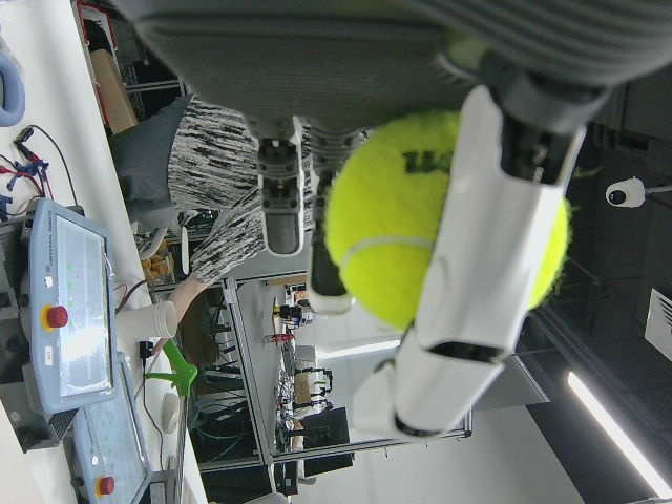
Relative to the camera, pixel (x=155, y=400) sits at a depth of 1212 mm.
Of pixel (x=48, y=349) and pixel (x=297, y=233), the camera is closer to pixel (x=297, y=233).
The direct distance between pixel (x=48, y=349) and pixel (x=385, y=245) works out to 667 mm.
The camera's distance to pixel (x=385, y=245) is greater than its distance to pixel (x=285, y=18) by 26 mm.
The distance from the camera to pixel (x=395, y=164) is 97 mm.
